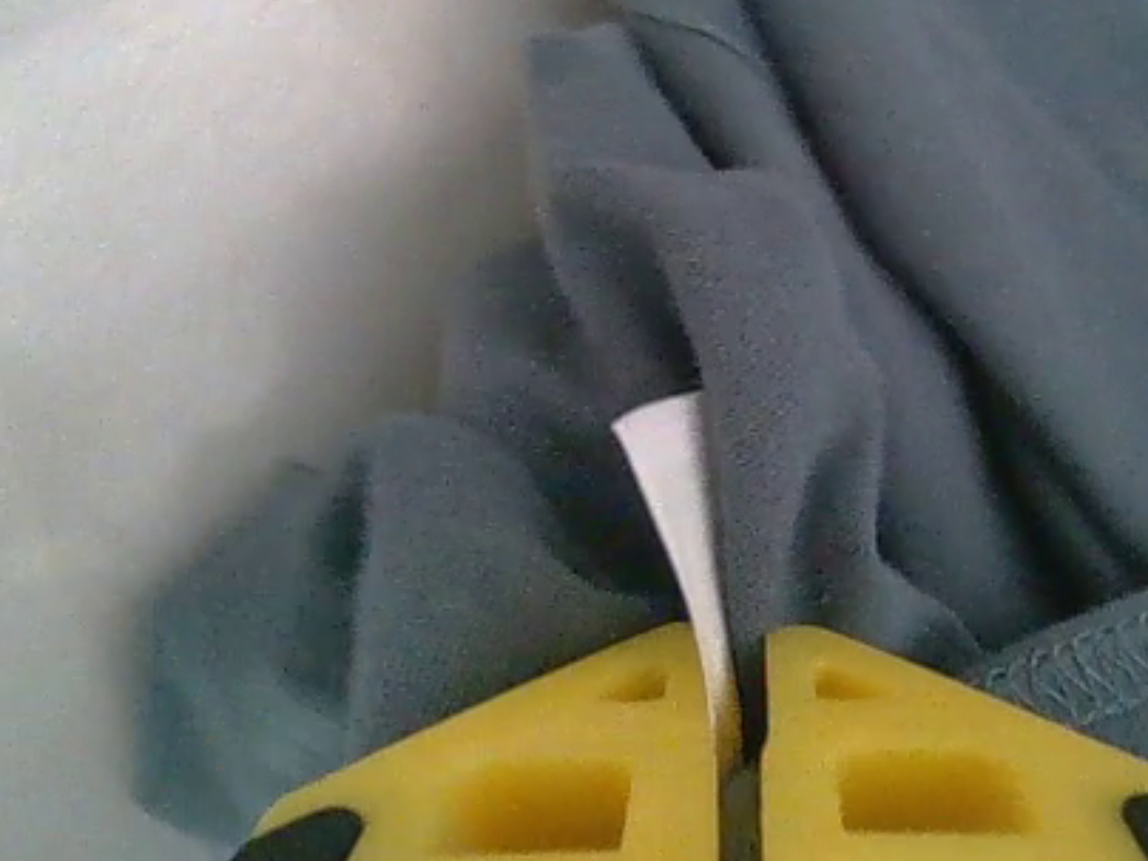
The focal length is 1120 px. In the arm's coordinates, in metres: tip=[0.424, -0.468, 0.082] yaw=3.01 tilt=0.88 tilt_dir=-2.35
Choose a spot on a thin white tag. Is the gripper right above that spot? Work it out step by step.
Thin white tag: at (674, 498)
Spot straight below the gripper: (478, 631)
Error right in the image ≈ -0.009 m, ignoring height (the point only appears right of the landing spot because of the viewpoint)
Error up in the image ≈ 0.016 m
Image right, in the arm's axes = (cos(yaw), sin(yaw)) = (cos(3.01), sin(3.01)) = (-0.991, 0.131)
Image up, in the arm's axes = (-sin(yaw), cos(yaw)) = (-0.131, -0.991)
Move = error right × image right + error up × image up = -0.009 × (-0.991, 0.131) + 0.016 × (-0.131, -0.991) = (0.007, -0.017) m
Goal = tip + move = (0.424, -0.468) + (0.007, -0.017) = (0.431, -0.485) m
Length of the move = √(0.007² + (-0.017)²) = 0.018 m
Lined up (within 0.02 m)? 0.018 < 0.02, so yes
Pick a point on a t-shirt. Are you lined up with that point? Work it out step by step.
T-shirt: at (1010, 240)
Spot straight below the gripper: (478, 631)
Error right in the image ≈ 0.071 m
Error up in the image ≈ 0.054 m
Image right, in the arm's axes = (cos(yaw), sin(yaw)) = (cos(3.01), sin(3.01)) = (-0.991, 0.131)
Image up, in the arm's axes = (-sin(yaw), cos(yaw)) = (-0.131, -0.991)
Move = error right × image right + error up × image up = 0.071 × (-0.991, 0.131) + 0.054 × (-0.131, -0.991) = (-0.077, -0.044) m
Goal = tip + move = (0.424, -0.468) + (-0.077, -0.044) = (0.347, -0.512) m
Length of the move = √((-0.077)² + (-0.044)²) = 0.089 m
Lined up (within 0.02 m)? 0.089 ≥ 0.02, so no
